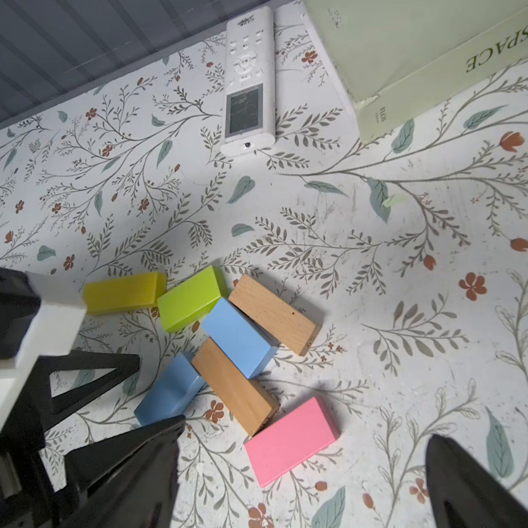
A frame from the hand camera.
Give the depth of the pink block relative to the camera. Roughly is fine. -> Approx. 21 centimeters.
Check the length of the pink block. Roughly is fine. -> Approx. 6 centimeters.
